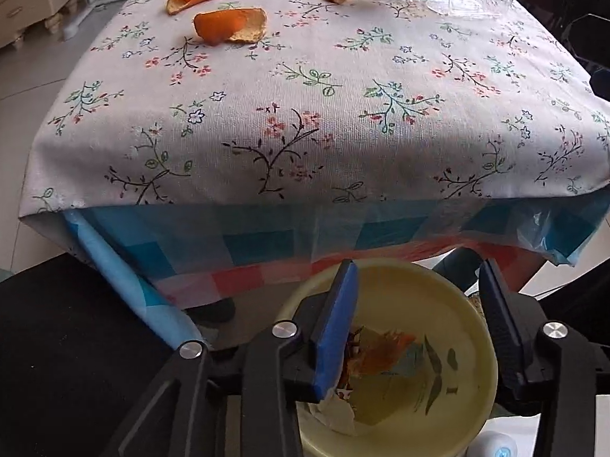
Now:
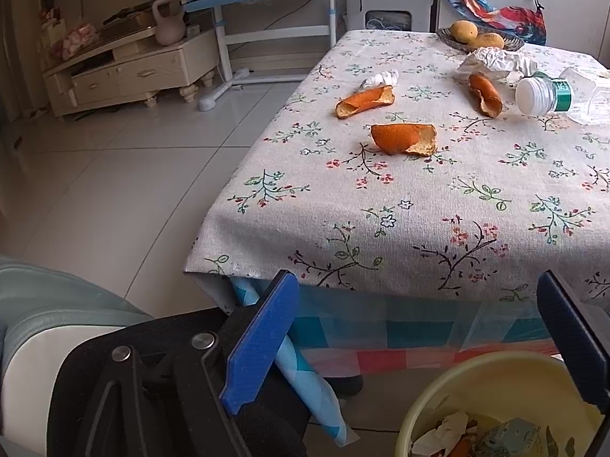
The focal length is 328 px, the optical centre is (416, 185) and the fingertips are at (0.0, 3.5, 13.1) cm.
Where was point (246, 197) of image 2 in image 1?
[64, 116]
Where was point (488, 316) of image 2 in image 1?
[329, 220]
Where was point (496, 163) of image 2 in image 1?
[331, 48]
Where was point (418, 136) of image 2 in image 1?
[245, 22]
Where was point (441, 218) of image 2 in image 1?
[254, 108]
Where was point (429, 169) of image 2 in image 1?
[252, 57]
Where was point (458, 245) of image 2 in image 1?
[273, 138]
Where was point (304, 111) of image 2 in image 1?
[136, 13]
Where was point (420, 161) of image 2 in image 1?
[244, 49]
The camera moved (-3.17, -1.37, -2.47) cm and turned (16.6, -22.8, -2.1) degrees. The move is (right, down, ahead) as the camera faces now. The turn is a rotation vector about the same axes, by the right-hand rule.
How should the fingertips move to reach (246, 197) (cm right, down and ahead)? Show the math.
Match in image 1: (64, 116)
Lens distortion: too large to triangulate
Depth ~ 20.4 cm
Right of the camera ~ -11.7 cm
Down from the camera ~ 0.8 cm
From the fingertips = (right, down, depth) - fingertips = (-11.7, 0.8, 20.4) - (0.0, 3.5, 13.1) = (-11.7, -2.7, 7.3) cm
Between the fingers? no
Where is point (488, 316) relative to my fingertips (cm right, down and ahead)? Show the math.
Match in image 1: (329, 220)
Lens distortion: too large to triangulate
Depth ~ 24.5 cm
Right of the camera ~ 5.8 cm
Down from the camera ~ 10.6 cm
From the fingertips = (right, down, depth) - fingertips = (5.8, 10.6, 24.5) - (0.0, 3.5, 13.1) = (5.8, 7.1, 11.4) cm
Between the fingers? no
